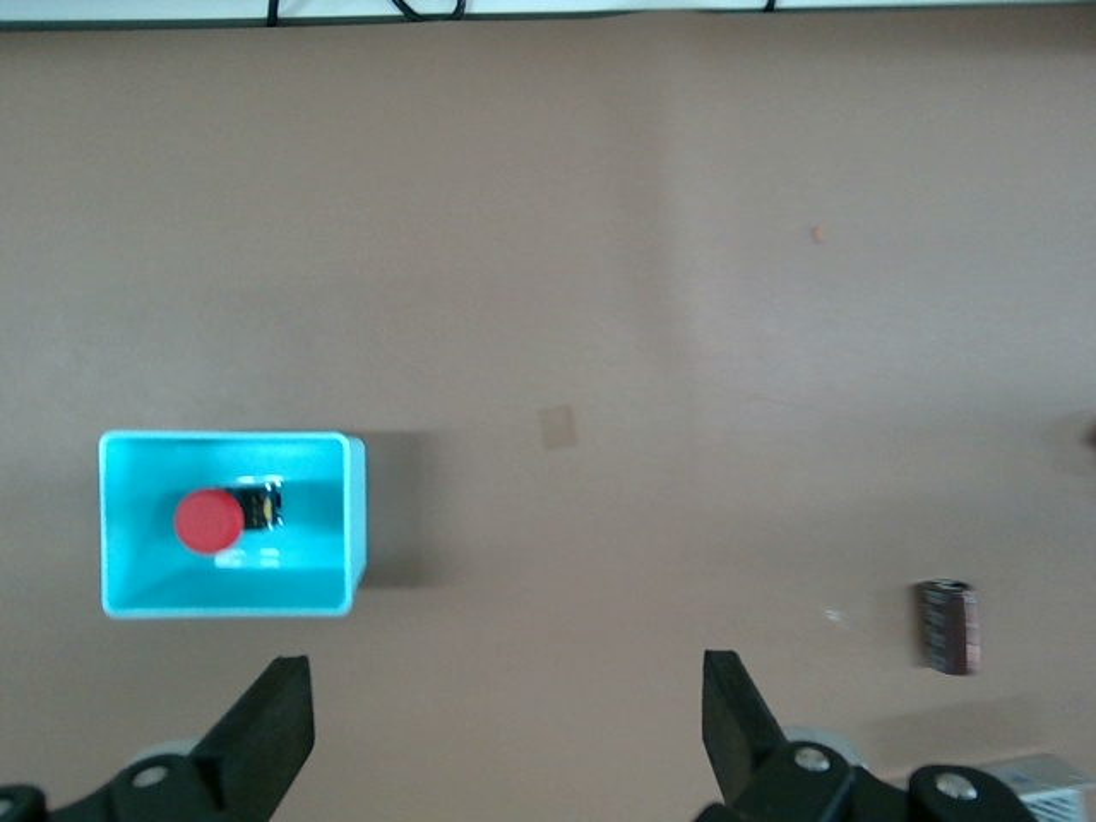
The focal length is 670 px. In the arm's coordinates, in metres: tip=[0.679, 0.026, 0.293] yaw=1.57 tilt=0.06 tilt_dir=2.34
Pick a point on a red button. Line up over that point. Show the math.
Red button: pixel (208, 523)
Going straight down, the gripper lands at: (521, 487)
Offset right in the picture ≈ -0.178 m
Offset up in the picture ≈ -0.003 m
Picture right, in the arm's axes = (cos(yaw), sin(yaw)) = (cos(1.57), sin(1.57)) = (0.001, 1.000)
Picture up, in the arm's axes = (-sin(yaw), cos(yaw)) = (-1.000, 0.001)
Move = offset right × picture right + offset up × picture up = -0.178 × (0.001, 1.000) + (-0.003) × (-1.000, 0.001) = (0.003, -0.178) m
Target = tip + move = (0.679, 0.026) + (0.003, -0.178) = (0.682, -0.152) m
Distance to move = √(0.003² + (-0.178)²) = 0.178 m
Lined up to begin with (within 0.02 m)? 0.178 ≥ 0.02, so no
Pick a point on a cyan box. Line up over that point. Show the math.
Cyan box: pixel (232, 603)
Going straight down, the gripper lands at: (521, 487)
Offset right in the picture ≈ -0.179 m
Offset up in the picture ≈ -0.058 m
Picture right, in the arm's axes = (cos(yaw), sin(yaw)) = (cos(1.57), sin(1.57)) = (0.001, 1.000)
Picture up, in the arm's axes = (-sin(yaw), cos(yaw)) = (-1.000, 0.001)
Move = offset right × picture right + offset up × picture up = -0.179 × (0.001, 1.000) + (-0.058) × (-1.000, 0.001) = (0.058, -0.179) m
Target = tip + move = (0.679, 0.026) + (0.058, -0.179) = (0.737, -0.153) m
Distance to move = √(0.058² + (-0.179)²) = 0.188 m
Lined up to begin with (within 0.02 m)? 0.188 ≥ 0.02, so no
